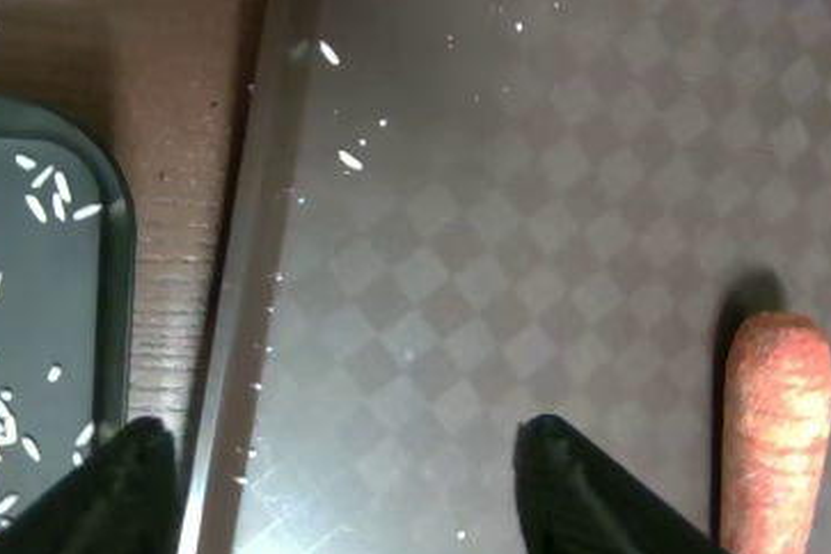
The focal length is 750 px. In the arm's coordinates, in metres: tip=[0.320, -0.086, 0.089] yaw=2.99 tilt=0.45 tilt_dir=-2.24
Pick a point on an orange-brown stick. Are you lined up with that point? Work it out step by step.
Orange-brown stick: pixel (779, 360)
Spot straight below the gripper: (247, 300)
Offset right in the picture ≈ 0.145 m
Offset up in the picture ≈ -0.019 m
Picture right, in the arm's axes = (cos(yaw), sin(yaw)) = (cos(2.99), sin(2.99)) = (-0.989, 0.151)
Picture up, in the arm's axes = (-sin(yaw), cos(yaw)) = (-0.151, -0.989)
Move = offset right × picture right + offset up × picture up = 0.145 × (-0.989, 0.151) + (-0.019) × (-0.151, -0.989) = (-0.141, 0.041) m
New position = tip + move = (0.320, -0.086) + (-0.141, 0.041) = (0.179, -0.045) m
Length of the move = √((-0.141)² + 0.041²) = 0.147 m
Lined up (within 0.02 m)? 0.147 ≥ 0.02, so no
